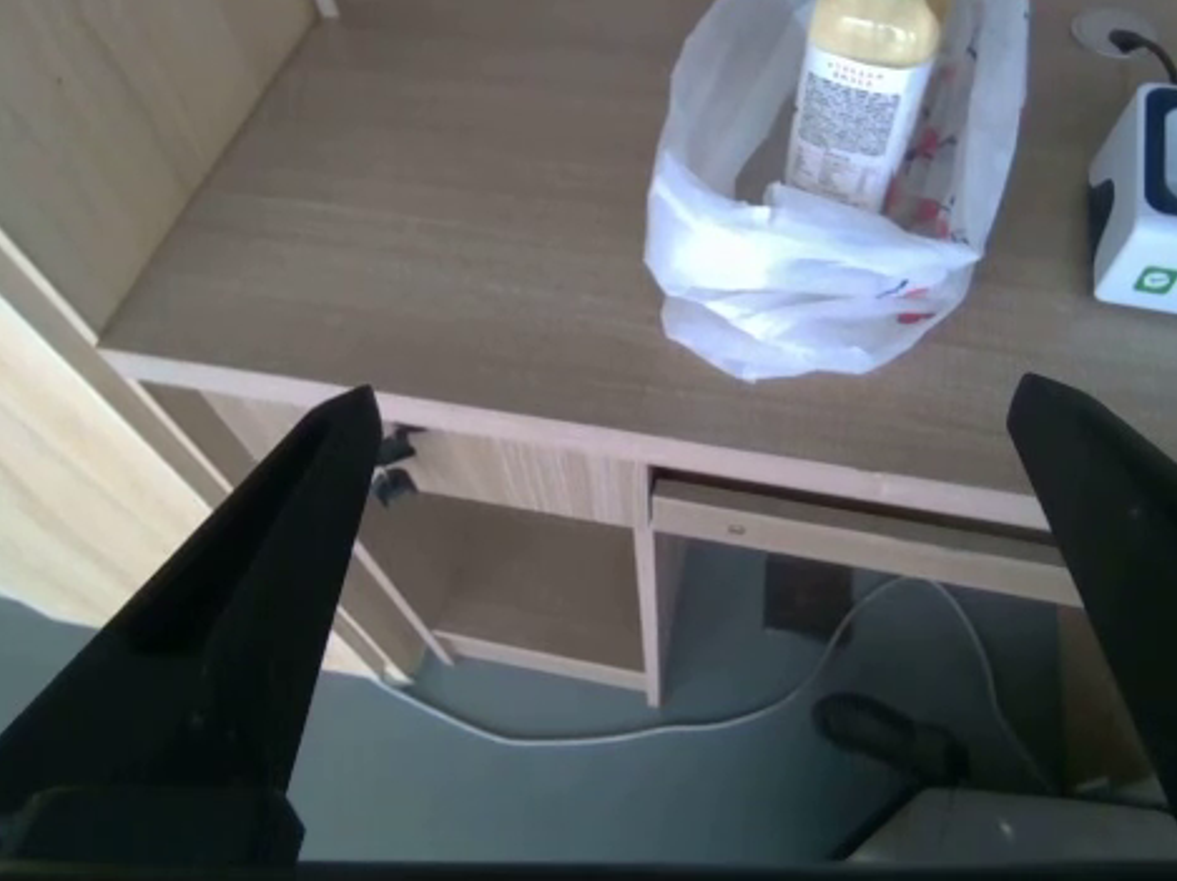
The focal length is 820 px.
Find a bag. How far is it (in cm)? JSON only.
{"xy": [811, 282], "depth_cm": 36.0}
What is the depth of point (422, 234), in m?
0.467
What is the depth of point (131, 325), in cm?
44.1
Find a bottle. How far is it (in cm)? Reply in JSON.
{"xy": [874, 23], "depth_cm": 34.6}
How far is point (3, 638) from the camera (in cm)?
114.1
